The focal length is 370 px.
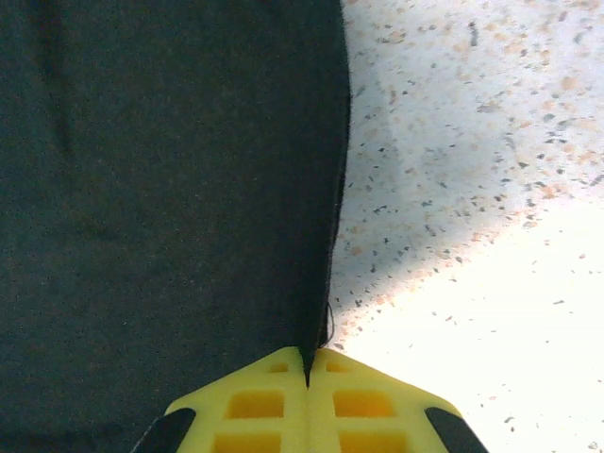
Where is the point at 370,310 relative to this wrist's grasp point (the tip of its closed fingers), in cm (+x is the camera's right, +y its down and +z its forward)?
(2.7, -0.1, 6.2)

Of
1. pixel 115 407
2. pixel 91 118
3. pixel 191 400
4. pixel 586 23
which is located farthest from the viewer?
pixel 115 407

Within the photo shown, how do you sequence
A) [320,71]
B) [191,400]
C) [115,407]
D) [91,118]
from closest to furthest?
[191,400] → [320,71] → [91,118] → [115,407]

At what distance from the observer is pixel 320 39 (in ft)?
0.475

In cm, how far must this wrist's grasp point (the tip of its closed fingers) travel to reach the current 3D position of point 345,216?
7.4

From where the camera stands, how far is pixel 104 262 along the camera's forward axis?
208 mm

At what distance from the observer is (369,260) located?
0.499 ft

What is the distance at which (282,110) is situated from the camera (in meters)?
0.158

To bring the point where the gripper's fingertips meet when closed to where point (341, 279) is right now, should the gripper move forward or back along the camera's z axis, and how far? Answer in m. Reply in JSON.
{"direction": "forward", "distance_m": 0.065}

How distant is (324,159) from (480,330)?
9.2cm

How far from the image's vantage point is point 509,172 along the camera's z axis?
128 mm

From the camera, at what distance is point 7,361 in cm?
25.5

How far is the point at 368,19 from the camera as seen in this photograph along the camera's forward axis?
13.7cm

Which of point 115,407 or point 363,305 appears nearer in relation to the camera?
point 363,305

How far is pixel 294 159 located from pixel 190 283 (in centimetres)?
8.6

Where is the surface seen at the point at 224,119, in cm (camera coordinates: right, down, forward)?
(-3.6, -5.1, 16.8)

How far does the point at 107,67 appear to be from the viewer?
18.7 cm

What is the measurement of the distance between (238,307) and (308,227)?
0.183 feet

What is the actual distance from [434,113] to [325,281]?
79mm

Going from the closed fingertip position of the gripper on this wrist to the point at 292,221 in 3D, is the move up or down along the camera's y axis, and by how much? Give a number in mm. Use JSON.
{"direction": "up", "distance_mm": 39}

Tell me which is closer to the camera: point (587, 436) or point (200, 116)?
point (587, 436)

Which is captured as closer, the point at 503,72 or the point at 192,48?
the point at 503,72

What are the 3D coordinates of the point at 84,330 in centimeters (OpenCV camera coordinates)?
(-13.4, 6.2, 22.5)

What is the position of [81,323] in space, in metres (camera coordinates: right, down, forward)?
(-0.136, 0.057, 0.224)

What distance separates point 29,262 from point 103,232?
0.071 meters

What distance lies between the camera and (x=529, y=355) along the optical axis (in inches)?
5.34

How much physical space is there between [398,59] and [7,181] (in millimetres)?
241
